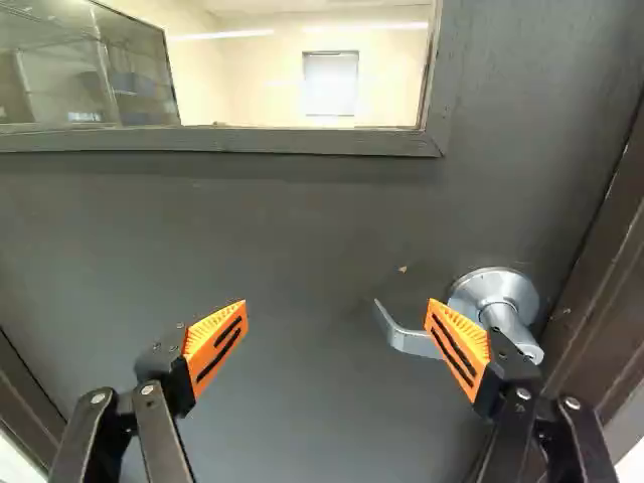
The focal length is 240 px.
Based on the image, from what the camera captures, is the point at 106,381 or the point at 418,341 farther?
the point at 106,381

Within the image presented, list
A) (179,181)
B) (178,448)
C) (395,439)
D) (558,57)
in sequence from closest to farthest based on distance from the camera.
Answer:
(178,448)
(558,57)
(179,181)
(395,439)

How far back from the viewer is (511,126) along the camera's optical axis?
0.190 metres

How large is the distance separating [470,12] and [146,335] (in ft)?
1.771

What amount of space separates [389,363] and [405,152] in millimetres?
257

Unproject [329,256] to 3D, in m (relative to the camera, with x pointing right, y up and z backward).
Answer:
(0.000, -0.004, -0.266)

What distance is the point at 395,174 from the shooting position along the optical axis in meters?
0.221

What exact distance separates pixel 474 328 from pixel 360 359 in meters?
0.206

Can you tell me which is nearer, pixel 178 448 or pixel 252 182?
pixel 178 448

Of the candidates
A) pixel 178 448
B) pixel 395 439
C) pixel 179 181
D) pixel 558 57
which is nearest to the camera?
pixel 178 448

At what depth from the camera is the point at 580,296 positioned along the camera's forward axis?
0.703 feet

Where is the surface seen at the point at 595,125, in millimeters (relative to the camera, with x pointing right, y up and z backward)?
(206, 99, -179)

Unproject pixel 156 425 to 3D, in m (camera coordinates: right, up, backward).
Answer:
(-0.066, -0.066, -0.091)

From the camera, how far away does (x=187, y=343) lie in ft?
0.423

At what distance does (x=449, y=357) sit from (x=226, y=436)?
50.3 cm

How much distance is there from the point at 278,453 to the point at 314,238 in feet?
1.473

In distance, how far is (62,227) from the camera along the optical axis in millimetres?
324

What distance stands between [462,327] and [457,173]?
5.39 inches

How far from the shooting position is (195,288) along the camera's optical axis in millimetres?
321

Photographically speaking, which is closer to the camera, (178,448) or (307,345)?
(178,448)

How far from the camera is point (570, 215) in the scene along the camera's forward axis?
0.208 m

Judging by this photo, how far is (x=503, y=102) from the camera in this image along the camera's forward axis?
0.185 metres

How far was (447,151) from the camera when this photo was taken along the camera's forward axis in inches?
8.11
